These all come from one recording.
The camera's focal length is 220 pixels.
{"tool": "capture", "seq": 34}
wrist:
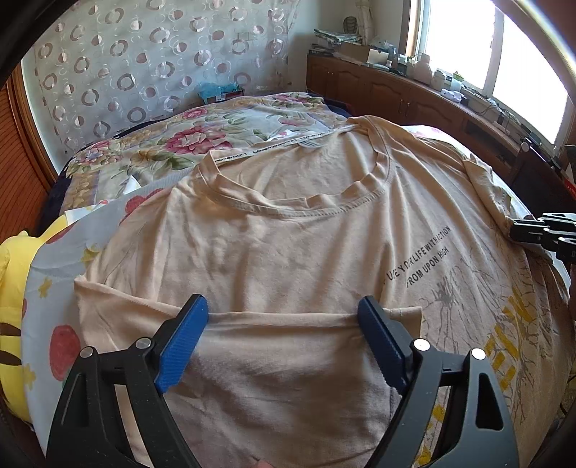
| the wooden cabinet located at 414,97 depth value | 92.2 cm |
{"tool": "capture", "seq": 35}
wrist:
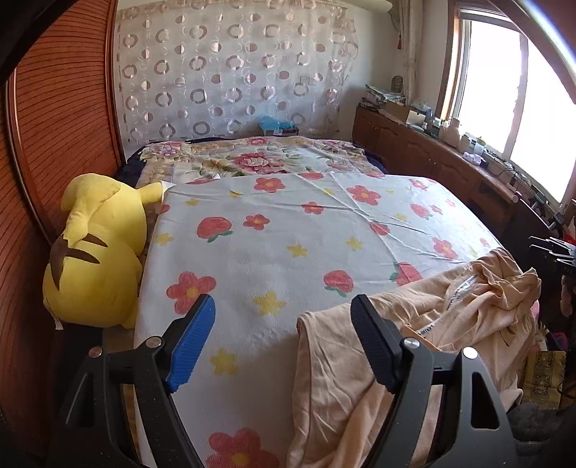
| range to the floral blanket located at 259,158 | 107.7 cm |
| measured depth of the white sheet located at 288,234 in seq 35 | 28.3 cm |
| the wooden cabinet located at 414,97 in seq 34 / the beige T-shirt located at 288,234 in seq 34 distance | 138.1 cm |
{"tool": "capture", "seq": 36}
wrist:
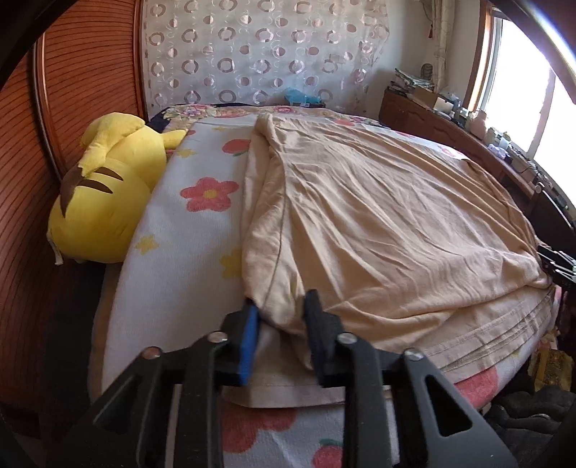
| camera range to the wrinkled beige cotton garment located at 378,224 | 15.9 cm |
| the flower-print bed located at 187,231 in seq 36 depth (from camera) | 15.5 cm |
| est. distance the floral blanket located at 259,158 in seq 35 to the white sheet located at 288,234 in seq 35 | 90.6 cm |
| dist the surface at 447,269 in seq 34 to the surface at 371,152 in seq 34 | 14.5 cm |
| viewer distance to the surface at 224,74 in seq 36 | 144.6 cm |
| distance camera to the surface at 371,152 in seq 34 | 21.1 cm |
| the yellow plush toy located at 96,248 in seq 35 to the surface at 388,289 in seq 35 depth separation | 9.9 cm |
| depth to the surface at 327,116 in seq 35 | 188.8 cm |
